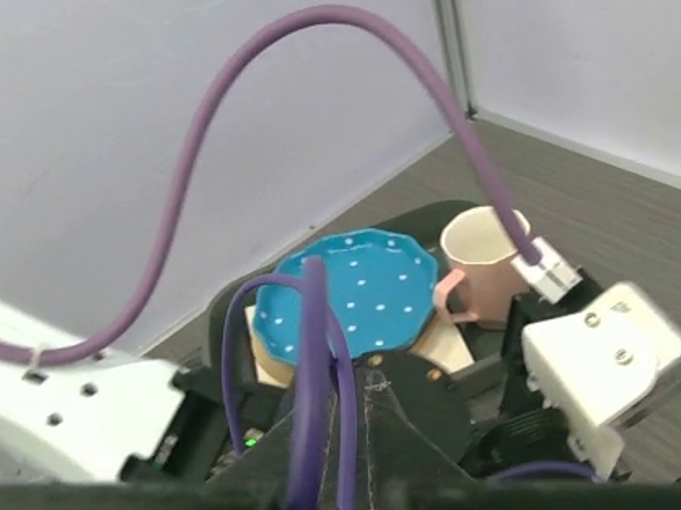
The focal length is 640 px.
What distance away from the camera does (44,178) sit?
706mm

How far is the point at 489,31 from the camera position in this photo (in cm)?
90.1

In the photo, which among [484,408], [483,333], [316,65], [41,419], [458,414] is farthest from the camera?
[316,65]

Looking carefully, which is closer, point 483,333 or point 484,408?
point 484,408

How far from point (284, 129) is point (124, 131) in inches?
8.22

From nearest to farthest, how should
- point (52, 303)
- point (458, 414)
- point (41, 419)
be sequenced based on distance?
point (458, 414)
point (41, 419)
point (52, 303)

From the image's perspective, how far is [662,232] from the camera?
691 mm

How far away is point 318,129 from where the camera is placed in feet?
2.913

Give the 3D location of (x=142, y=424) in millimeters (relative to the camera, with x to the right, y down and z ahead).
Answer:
(-84, 72, 269)

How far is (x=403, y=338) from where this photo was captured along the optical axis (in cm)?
59.5

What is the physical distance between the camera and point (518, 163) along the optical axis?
33.84 inches

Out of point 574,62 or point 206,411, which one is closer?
point 206,411

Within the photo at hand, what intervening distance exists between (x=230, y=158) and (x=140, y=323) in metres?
0.244

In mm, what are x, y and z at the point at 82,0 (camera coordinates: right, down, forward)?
(-257, -253, 663)

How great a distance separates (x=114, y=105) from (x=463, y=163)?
450mm

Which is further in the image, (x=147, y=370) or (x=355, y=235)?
(x=355, y=235)

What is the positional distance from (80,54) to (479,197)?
19.10 inches

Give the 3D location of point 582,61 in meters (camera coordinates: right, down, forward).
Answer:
(0.300, -0.239, 0.797)

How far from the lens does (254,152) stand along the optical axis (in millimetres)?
845

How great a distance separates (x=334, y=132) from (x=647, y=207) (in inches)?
16.53

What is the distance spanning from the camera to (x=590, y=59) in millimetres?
788

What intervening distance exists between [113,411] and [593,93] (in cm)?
73.5

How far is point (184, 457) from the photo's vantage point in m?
0.269
